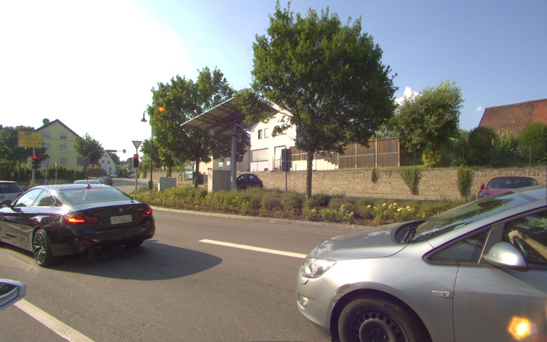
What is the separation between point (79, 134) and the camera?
6158cm

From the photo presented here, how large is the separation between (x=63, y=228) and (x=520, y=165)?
23.2m

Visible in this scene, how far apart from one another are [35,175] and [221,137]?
43.7m

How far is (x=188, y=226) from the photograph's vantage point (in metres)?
8.95

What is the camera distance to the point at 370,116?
920 cm

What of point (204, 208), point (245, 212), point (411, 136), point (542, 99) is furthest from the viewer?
point (542, 99)

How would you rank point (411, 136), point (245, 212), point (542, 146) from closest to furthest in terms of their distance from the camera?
1. point (245, 212)
2. point (542, 146)
3. point (411, 136)

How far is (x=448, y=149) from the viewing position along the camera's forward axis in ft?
78.1

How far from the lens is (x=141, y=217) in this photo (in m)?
5.45

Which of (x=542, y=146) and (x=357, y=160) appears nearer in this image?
(x=542, y=146)

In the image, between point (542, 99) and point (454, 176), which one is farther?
point (542, 99)

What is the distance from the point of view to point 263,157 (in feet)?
139

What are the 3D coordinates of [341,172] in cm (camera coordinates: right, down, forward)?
(625, -32, 2596)

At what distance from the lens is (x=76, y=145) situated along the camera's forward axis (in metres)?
53.5

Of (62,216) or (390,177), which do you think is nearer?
(62,216)

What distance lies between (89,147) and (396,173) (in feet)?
181

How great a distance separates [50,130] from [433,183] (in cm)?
7032

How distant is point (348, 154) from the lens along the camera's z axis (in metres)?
27.8

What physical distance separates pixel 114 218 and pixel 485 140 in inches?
875

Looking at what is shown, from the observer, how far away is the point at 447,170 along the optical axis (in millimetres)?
19399

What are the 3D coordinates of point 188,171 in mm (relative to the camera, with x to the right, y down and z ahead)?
(-15483, -715, 50570)

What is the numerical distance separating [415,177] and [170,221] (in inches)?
707

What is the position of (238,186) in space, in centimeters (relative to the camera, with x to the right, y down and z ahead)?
(-220, 61, 1725)
